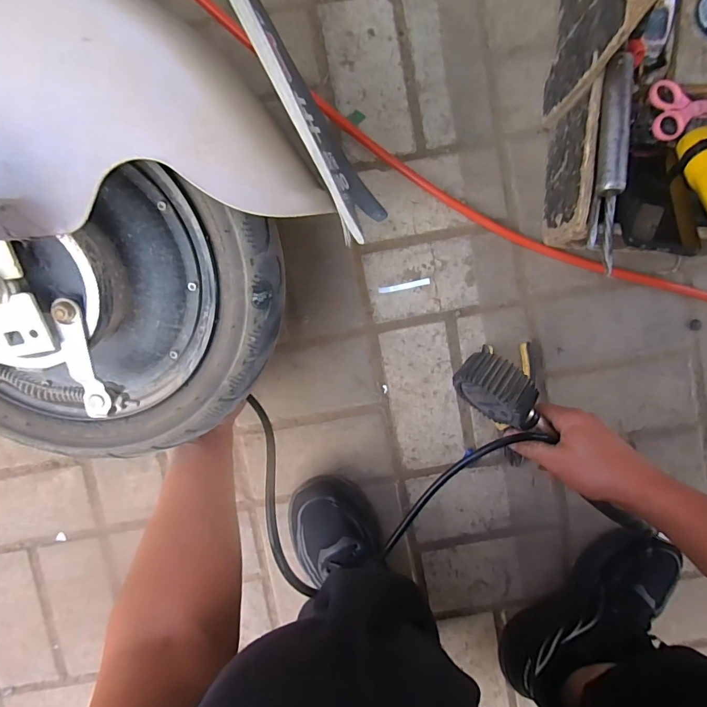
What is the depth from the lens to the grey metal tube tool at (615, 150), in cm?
39.5
